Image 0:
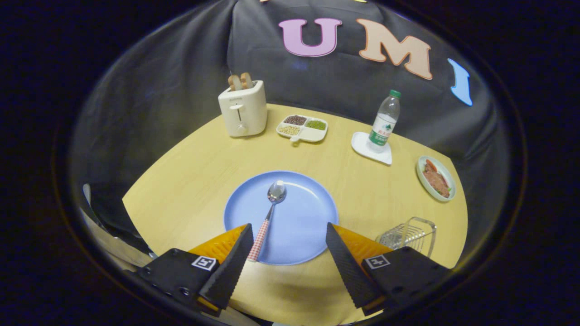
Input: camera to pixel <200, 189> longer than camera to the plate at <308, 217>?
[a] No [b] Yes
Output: [b] Yes
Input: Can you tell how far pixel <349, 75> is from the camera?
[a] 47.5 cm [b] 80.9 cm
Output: [a] 47.5 cm
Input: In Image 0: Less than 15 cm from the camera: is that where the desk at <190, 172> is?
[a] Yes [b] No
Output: [b] No
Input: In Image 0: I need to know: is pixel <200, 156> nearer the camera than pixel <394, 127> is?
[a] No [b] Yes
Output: [b] Yes
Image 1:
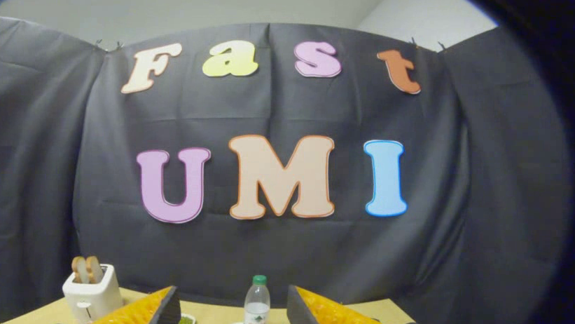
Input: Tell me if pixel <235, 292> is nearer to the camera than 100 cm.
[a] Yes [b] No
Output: [a] Yes
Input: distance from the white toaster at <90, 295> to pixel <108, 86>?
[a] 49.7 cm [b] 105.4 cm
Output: [b] 105.4 cm
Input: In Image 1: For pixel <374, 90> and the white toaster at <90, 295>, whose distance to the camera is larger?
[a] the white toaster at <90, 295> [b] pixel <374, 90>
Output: [b] pixel <374, 90>
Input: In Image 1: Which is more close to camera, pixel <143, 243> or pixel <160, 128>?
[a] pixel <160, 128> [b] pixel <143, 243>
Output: [b] pixel <143, 243>
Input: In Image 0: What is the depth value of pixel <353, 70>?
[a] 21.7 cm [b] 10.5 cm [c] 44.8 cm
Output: [c] 44.8 cm
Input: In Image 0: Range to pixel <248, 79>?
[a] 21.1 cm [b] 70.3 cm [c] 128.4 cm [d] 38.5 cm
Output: [d] 38.5 cm
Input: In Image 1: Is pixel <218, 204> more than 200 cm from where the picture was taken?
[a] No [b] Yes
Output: [a] No
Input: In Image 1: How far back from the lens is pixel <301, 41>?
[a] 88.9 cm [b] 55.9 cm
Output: [a] 88.9 cm
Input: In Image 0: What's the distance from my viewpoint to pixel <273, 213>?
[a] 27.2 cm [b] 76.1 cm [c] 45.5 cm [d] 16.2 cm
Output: [a] 27.2 cm
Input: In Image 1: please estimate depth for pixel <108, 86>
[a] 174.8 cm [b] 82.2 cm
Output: [b] 82.2 cm
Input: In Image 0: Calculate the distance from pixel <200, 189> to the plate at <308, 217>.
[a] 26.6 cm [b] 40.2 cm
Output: [a] 26.6 cm
